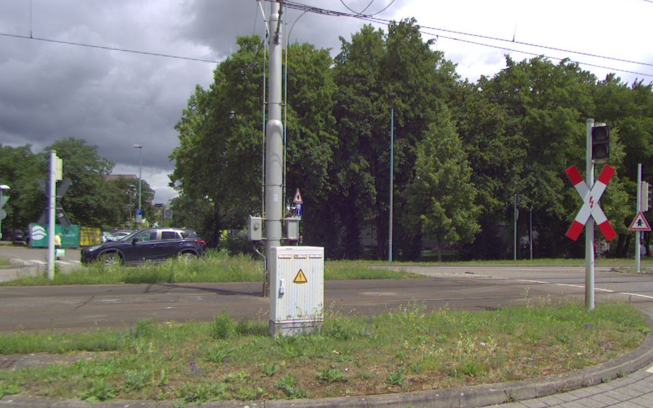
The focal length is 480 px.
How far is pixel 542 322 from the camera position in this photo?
6387mm

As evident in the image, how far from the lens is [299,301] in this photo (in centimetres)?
564

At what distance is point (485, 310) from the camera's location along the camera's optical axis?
7.76 meters

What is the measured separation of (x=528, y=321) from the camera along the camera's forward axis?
642 cm

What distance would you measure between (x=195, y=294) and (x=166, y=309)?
1900 mm

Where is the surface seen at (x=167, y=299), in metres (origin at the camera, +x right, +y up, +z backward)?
(-3.05, -1.76, -9.25)

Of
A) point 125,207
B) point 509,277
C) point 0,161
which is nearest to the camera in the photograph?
point 509,277

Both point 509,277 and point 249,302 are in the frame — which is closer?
point 249,302

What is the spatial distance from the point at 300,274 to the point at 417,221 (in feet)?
75.1

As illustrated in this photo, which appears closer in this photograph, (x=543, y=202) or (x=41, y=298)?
(x=41, y=298)

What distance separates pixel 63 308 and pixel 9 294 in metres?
2.41

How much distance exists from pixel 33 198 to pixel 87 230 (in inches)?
190

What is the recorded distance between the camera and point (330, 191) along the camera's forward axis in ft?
104

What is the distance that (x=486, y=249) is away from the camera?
37.6 metres

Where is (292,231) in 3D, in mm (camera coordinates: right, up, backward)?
(-723, -572, -10354)

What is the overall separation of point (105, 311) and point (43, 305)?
126 cm

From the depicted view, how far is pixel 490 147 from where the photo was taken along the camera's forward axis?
99.9ft

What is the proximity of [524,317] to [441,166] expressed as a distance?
2025cm

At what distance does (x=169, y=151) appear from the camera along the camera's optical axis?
34.7 m

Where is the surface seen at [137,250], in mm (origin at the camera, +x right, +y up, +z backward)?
(-6931, -1659, -17760)

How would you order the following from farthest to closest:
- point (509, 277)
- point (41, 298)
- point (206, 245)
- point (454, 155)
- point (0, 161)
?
point (0, 161)
point (454, 155)
point (206, 245)
point (509, 277)
point (41, 298)

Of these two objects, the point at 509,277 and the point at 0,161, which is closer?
the point at 509,277

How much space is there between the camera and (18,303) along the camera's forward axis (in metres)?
8.32
